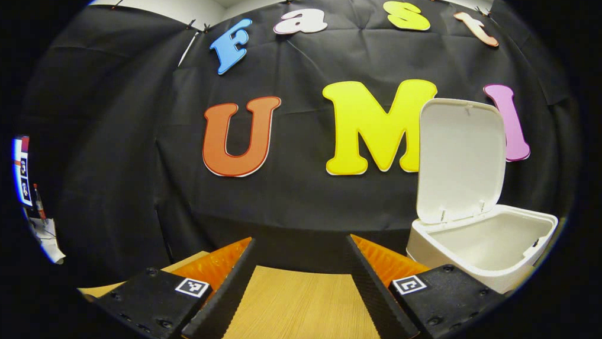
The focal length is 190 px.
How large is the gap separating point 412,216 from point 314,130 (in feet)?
1.13

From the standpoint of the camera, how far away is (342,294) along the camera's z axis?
0.34 meters

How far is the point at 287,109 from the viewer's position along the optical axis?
49.1 cm

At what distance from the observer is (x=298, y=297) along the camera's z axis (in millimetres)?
333

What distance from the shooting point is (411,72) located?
40.3cm

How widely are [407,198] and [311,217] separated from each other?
0.776ft

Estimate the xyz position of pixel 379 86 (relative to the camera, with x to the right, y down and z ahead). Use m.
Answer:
(0.207, -0.247, 0.425)

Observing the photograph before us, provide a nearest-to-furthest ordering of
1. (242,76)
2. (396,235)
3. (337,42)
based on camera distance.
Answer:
1. (396,235)
2. (337,42)
3. (242,76)

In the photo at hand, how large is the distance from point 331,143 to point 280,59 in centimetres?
36.3

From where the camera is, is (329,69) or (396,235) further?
(329,69)

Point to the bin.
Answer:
[518,275]

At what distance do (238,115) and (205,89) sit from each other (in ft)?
0.74

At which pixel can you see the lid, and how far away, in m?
[462, 157], 0.182 m

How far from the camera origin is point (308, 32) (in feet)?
1.60

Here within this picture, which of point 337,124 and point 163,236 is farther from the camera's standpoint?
point 163,236

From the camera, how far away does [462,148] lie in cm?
18.0

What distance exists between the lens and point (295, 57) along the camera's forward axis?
0.50 meters

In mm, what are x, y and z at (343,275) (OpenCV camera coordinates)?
(112, 321, 423)

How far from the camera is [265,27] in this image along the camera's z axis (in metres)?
0.54
